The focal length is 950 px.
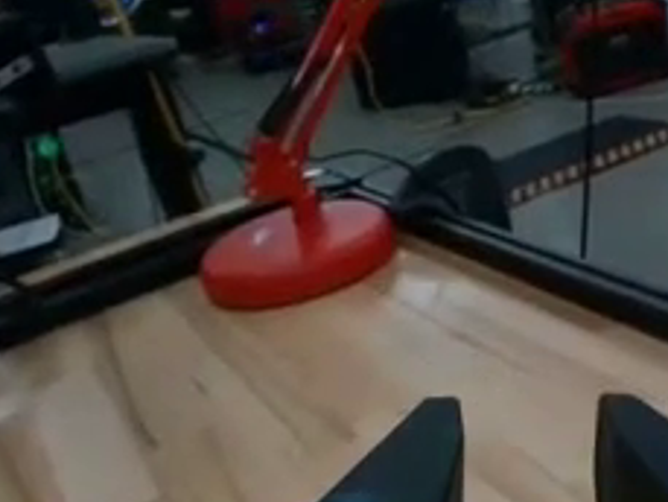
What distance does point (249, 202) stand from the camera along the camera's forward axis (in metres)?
0.839

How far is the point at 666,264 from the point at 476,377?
6.746 feet

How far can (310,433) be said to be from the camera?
0.488 m

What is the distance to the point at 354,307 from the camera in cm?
62.5

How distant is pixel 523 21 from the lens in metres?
4.774

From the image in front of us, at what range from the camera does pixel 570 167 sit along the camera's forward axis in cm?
331.0

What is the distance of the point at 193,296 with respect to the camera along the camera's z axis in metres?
0.733

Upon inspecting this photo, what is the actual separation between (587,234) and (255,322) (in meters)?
2.215

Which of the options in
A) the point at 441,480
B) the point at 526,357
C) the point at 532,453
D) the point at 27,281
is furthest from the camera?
the point at 27,281

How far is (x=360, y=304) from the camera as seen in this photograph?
0.627 meters

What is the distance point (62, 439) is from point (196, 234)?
28.6 cm

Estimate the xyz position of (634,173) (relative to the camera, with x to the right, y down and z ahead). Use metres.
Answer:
(1.014, -0.260, 3.099)

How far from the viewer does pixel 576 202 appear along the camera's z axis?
294.7cm

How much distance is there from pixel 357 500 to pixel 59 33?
1512mm

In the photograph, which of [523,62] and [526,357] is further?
[523,62]

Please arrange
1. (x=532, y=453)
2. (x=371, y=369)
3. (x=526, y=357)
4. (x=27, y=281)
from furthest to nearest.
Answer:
(x=27, y=281) > (x=371, y=369) > (x=526, y=357) > (x=532, y=453)

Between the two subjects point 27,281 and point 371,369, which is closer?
point 371,369

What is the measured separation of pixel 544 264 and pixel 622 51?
12.372 feet

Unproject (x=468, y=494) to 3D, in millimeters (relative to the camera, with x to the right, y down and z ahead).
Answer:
(58, 105, 400)

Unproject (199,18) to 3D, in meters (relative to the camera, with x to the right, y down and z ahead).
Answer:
(-0.704, -1.249, 5.263)

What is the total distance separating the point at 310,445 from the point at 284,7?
5.080 m

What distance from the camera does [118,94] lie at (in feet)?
3.875
